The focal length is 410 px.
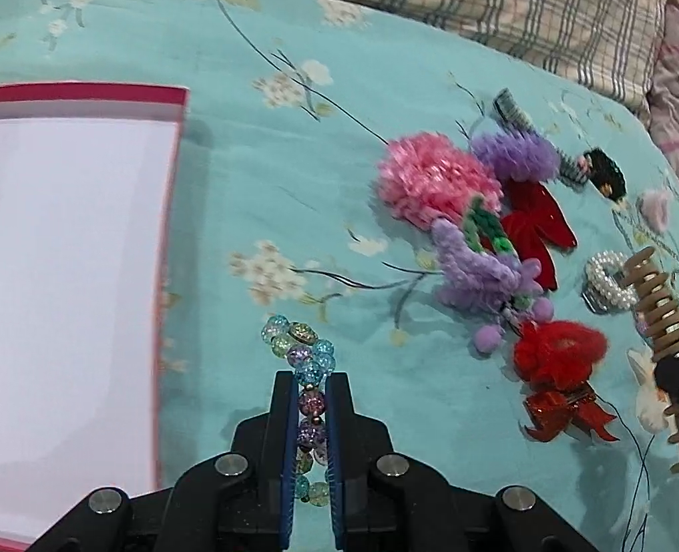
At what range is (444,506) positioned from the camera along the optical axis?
0.067 metres

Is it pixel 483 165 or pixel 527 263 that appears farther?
pixel 483 165

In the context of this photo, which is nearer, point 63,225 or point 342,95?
point 63,225

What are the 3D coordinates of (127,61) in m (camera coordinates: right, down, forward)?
(-0.171, -0.179, 0.274)

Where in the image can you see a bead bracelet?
[306, 356]

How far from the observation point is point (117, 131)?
253 millimetres

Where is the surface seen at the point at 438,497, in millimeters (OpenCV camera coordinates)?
(20, 42, 70)

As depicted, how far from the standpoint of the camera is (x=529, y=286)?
234 millimetres

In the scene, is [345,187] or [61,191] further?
[345,187]

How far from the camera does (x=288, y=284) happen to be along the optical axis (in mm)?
241

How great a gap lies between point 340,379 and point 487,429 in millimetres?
145

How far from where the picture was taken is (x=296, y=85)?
13.10 inches

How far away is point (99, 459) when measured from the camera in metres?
0.154

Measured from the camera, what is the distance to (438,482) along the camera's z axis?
0.074 meters

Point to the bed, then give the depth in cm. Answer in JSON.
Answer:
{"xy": [263, 109], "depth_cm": 31.3}

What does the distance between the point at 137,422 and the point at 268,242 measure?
13.2cm

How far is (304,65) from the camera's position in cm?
34.2

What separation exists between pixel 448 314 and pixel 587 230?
19.2 centimetres

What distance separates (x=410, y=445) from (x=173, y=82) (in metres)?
0.310
